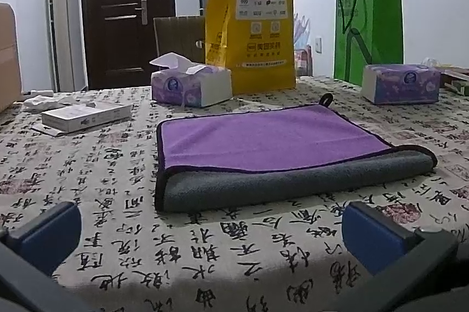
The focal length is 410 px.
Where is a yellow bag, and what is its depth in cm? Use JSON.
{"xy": [249, 7], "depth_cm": 81.5}
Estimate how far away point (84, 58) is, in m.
4.91
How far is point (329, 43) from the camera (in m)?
2.16
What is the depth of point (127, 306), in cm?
25.4
